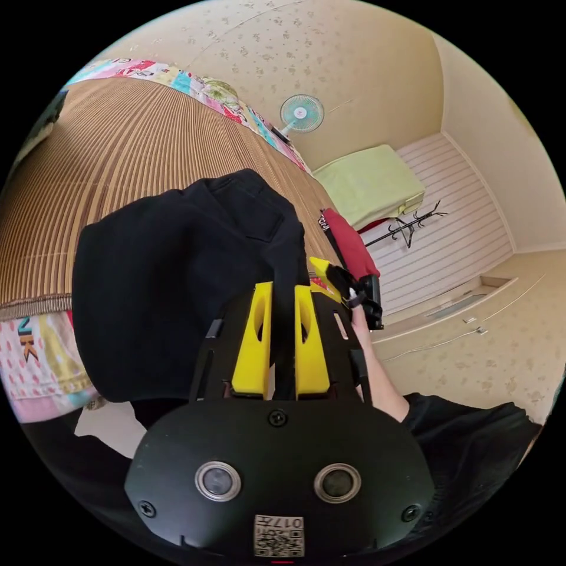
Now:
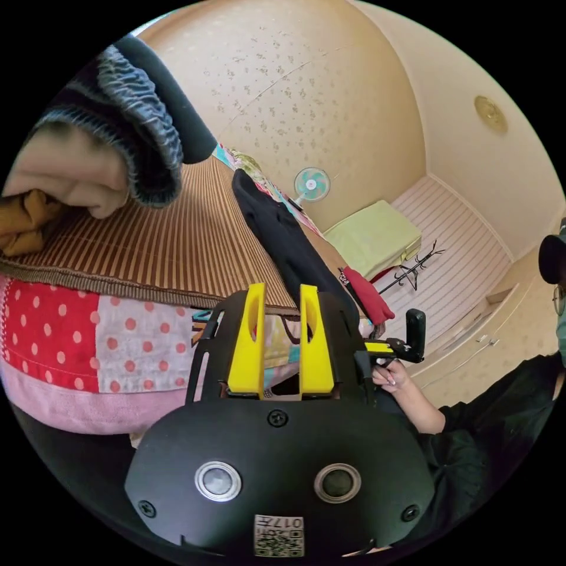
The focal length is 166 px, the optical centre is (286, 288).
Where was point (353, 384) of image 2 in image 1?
on the gripper
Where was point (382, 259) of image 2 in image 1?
[378, 208]
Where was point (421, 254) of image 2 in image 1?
[421, 212]
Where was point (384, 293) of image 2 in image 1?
[373, 244]
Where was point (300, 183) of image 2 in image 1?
[288, 110]
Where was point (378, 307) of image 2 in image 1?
[361, 262]
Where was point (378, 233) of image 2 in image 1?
[376, 179]
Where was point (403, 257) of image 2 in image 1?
[401, 210]
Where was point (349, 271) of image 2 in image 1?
[332, 214]
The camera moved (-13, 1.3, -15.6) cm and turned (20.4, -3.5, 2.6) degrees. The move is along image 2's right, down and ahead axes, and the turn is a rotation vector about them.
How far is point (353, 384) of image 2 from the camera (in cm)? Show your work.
In image 1: it moves with the camera, so can't triangulate
Estimated depth ≈ 6.1 cm
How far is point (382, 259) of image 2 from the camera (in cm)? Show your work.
In image 1: (378, 208)
Lens distortion: too large to triangulate
Estimated depth ≈ 214.2 cm
